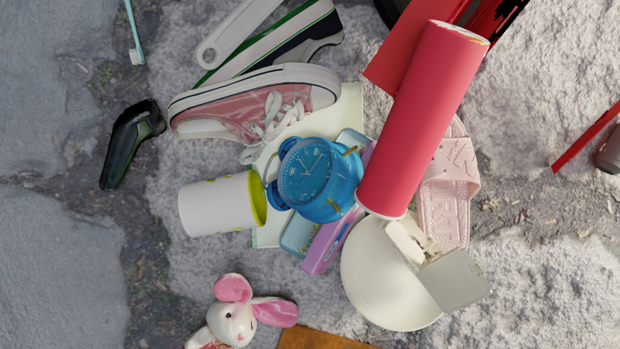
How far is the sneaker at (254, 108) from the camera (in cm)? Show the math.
Edges: (174, 134), (341, 82)
Actual size across the line of sight ≈ 23.4 cm
Apparent size = √((341 − 174)² + (134 − 82)²) = 175 px
Focal length ≈ 440 px
Depth = focal length × actual size / apparent size = 440 × 23.4 / 175 = 58.8 cm
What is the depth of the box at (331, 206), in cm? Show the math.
Edges: (326, 139), (309, 275)
Actual size across the line of sight ≈ 20.2 cm
Apparent size = √((326 − 309)² + (275 − 139)²) = 137 px
Depth = focal length × actual size / apparent size = 440 × 20.2 / 137 = 64.9 cm
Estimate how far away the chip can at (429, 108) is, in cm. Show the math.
Edges: (460, 28), (368, 213)
Actual size across the line of sight ≈ 23.4 cm
Apparent size = √((460 − 368)² + (213 − 28)²) = 207 px
Depth = focal length × actual size / apparent size = 440 × 23.4 / 207 = 49.7 cm
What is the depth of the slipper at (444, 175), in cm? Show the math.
Edges: (463, 123), (437, 245)
Actual size across the line of sight ≈ 18.4 cm
Apparent size = √((463 − 437)² + (245 − 123)²) = 125 px
Depth = focal length × actual size / apparent size = 440 × 18.4 / 125 = 64.8 cm
